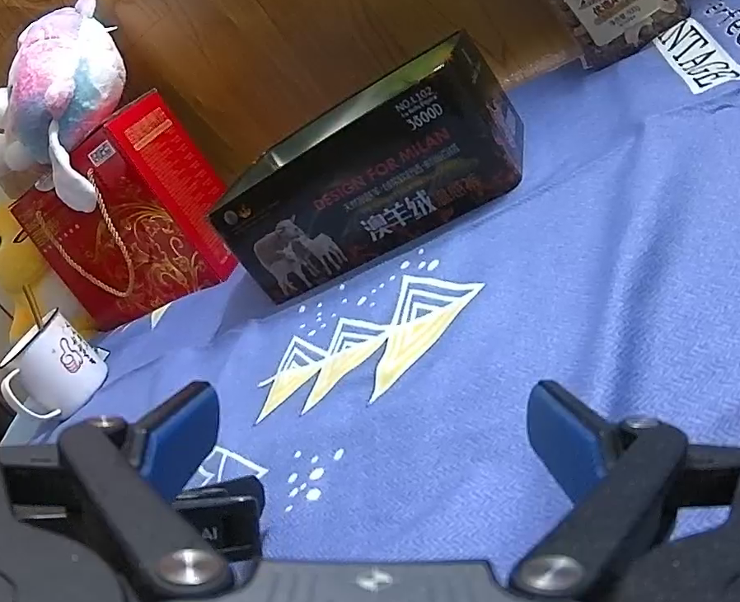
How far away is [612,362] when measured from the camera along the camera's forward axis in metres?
0.197

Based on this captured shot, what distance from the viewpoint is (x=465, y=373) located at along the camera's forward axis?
0.821ft

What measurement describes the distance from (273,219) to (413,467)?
20.1 cm

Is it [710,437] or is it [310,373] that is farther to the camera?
[310,373]

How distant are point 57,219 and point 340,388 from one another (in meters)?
0.395

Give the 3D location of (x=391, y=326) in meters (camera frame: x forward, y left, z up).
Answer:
(0.311, -0.011, -0.013)

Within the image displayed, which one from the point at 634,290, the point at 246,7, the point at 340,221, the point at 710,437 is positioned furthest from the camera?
the point at 246,7

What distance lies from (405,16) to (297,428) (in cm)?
32.4

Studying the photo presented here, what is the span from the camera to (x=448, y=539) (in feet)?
0.623

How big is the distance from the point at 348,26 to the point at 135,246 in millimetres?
275

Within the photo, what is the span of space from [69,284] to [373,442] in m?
0.465

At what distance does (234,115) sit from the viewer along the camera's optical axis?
1.789ft

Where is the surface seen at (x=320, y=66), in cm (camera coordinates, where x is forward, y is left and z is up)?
(49.7, 4.3, 20.0)

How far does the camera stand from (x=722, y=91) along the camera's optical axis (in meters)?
0.268

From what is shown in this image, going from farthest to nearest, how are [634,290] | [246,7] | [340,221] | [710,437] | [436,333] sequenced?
[246,7] → [340,221] → [436,333] → [634,290] → [710,437]

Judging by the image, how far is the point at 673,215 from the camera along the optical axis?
230mm

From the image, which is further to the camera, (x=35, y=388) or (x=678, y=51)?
(x=35, y=388)

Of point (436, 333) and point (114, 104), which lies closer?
point (436, 333)

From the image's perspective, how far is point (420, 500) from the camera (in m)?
0.212

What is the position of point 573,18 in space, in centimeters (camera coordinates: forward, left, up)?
(38.2, -14.4, 19.7)

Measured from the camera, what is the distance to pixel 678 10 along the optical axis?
1.154ft

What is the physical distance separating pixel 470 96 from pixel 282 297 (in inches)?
7.16

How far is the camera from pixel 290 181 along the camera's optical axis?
0.358m
